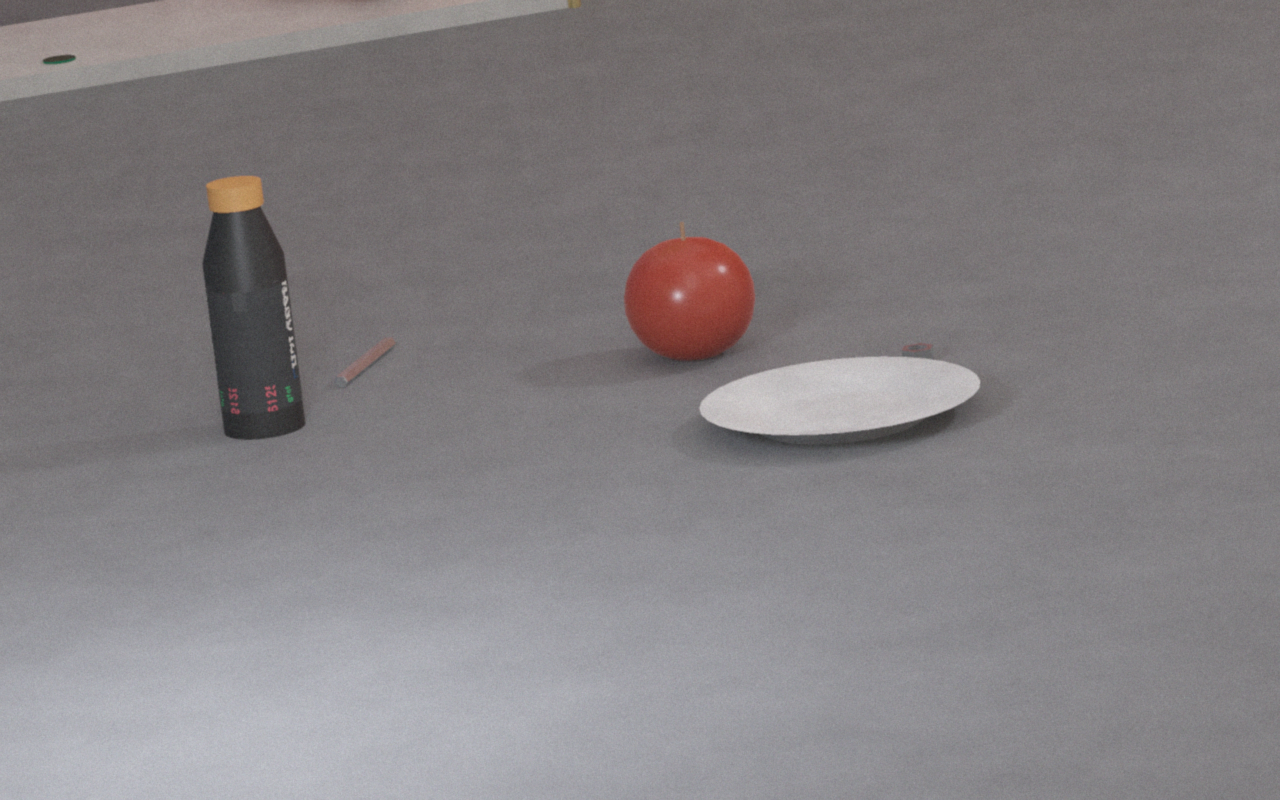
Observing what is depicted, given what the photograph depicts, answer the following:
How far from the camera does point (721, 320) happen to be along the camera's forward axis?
2.892 metres

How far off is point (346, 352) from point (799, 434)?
16.33 inches

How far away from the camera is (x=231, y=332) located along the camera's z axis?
284.3 centimetres

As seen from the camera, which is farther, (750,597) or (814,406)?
(814,406)

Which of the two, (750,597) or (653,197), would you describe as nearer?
(750,597)

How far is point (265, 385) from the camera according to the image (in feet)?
9.347

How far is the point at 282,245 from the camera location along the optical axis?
130.29 inches

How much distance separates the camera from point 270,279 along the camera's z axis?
2839 millimetres

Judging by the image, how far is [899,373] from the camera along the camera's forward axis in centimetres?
280.8

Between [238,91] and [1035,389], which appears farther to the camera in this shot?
[238,91]

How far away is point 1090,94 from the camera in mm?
3493

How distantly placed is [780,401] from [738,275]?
4.95 inches

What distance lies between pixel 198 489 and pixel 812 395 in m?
0.333

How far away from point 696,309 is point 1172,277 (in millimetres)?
294

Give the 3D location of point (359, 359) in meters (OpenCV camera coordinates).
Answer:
(-0.160, -0.023, 2.975)

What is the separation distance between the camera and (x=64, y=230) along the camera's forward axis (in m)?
3.419

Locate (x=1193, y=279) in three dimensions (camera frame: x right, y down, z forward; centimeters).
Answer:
(31.6, -6.9, 298.2)
